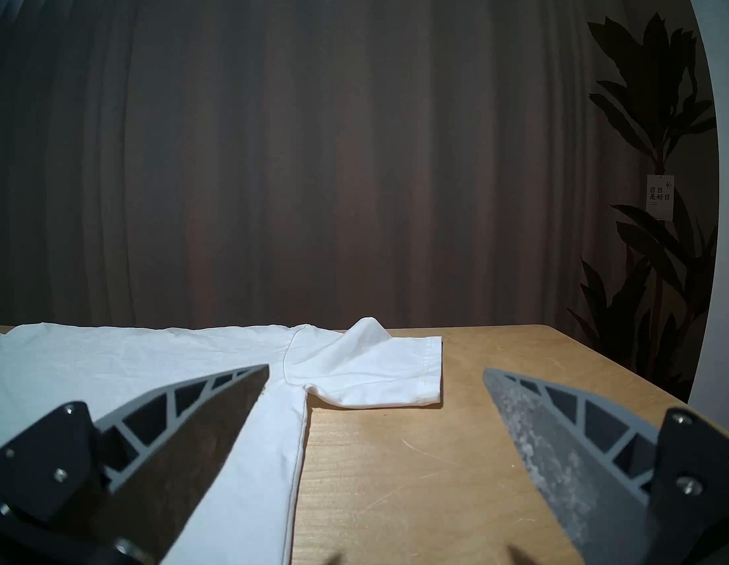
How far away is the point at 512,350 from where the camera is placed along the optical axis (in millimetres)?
393

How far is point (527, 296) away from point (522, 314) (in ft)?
0.216

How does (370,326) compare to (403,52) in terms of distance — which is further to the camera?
(403,52)

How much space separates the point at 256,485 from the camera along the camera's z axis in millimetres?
185

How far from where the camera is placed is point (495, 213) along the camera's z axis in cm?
100.9

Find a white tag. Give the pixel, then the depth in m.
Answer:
(659, 196), 0.738 m

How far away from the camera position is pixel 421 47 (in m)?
0.910

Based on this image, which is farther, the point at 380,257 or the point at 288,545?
the point at 380,257

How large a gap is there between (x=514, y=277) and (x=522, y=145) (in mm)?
434

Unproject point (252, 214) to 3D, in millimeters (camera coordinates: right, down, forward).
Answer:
(-351, -211, 994)

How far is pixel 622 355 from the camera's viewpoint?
86.7 cm

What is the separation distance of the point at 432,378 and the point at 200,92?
109.0cm

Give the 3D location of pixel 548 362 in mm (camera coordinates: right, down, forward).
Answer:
(213, 94, 354)

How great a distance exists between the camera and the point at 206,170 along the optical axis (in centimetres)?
96.4

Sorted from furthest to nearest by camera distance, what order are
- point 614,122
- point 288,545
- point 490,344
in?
point 614,122 > point 490,344 > point 288,545

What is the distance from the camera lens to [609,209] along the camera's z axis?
1019 mm

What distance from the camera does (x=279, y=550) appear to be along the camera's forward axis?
141mm

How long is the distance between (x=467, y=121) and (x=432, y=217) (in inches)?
12.64
